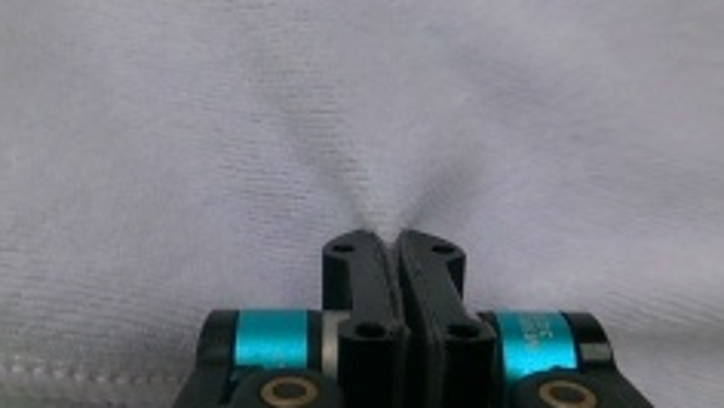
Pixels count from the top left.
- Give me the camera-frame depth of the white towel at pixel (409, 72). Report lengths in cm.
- 11.1 centimeters.
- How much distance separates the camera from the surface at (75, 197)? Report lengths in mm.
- 103 millimeters.
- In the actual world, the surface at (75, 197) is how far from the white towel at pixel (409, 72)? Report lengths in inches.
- 2.3 inches.
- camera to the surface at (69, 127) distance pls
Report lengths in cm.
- 10.6 centimeters.
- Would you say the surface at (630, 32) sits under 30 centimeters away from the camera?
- Yes.
